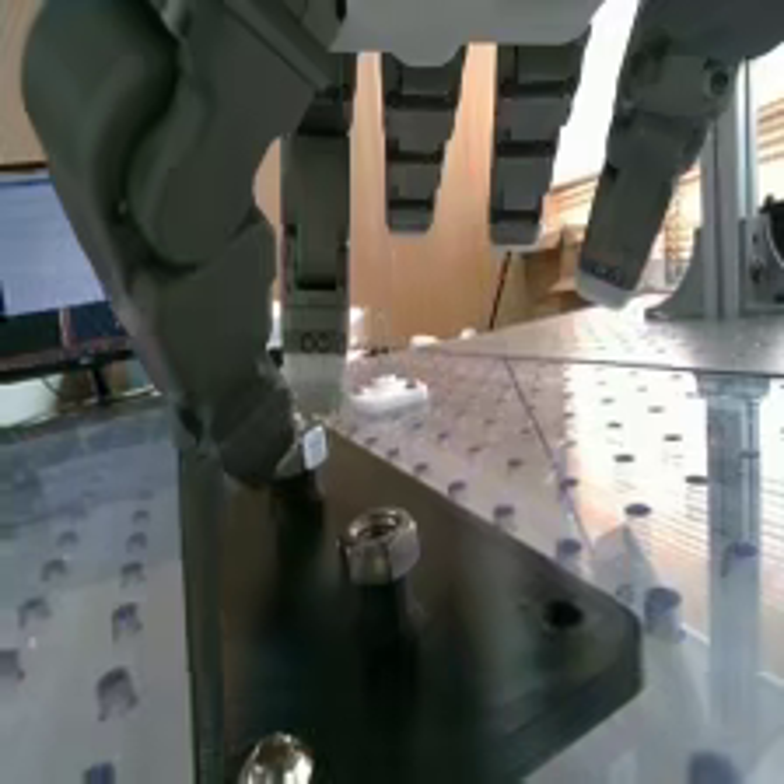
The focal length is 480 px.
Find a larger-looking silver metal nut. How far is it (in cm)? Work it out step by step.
Position in the image: (383, 544)
Edge pixels: (344, 546), (418, 546)
Size in the image = 418 - 344 = 74 px
Actual size ~ 1.3 cm
Distance from the camera = focal length * actual size / size in the image = 480 * 1.3 / 74 = 8.4 cm
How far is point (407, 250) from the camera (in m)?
3.00
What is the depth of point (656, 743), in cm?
6.7
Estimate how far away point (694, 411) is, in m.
0.19
